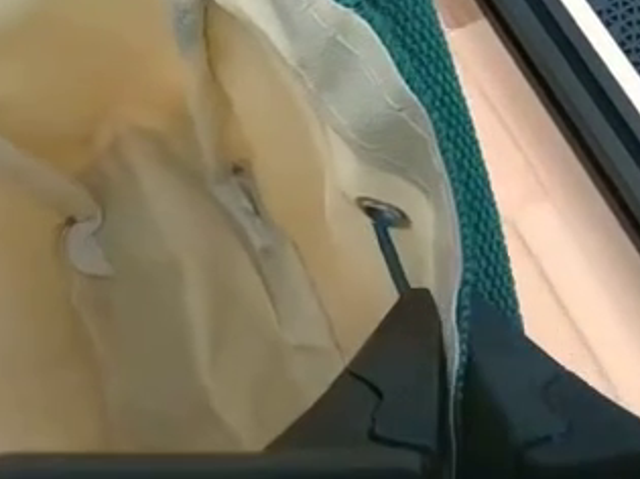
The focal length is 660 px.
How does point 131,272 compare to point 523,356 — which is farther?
point 131,272

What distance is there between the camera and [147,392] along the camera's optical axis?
0.607ft

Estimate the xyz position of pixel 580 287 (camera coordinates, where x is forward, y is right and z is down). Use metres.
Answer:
(0.225, 0.092, 0.017)

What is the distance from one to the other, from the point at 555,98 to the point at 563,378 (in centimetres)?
19.7

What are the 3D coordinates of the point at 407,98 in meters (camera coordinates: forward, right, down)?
(0.093, 0.013, -0.020)

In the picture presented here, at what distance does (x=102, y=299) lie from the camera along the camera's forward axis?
0.190 meters

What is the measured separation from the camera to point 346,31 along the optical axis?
93 millimetres

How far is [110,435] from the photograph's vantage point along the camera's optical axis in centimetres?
18.4

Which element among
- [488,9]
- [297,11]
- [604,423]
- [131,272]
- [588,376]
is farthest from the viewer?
[488,9]

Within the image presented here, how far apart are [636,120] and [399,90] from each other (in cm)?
16.7

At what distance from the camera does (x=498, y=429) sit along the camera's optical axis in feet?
0.227

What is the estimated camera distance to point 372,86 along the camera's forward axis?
0.094 metres

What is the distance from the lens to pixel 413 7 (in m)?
0.098

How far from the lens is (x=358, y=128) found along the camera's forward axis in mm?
98

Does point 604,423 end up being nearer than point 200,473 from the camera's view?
No

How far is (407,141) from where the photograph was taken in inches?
3.75

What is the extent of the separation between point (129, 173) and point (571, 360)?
155 millimetres

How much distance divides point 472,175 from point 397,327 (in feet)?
0.089

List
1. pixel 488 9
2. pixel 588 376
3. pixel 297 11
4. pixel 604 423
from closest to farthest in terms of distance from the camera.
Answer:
1. pixel 604 423
2. pixel 297 11
3. pixel 588 376
4. pixel 488 9

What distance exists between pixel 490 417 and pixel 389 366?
12mm

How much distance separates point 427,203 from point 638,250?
16.2 cm

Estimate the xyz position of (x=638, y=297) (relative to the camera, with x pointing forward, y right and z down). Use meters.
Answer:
(0.223, 0.112, 0.020)

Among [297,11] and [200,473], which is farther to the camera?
[297,11]
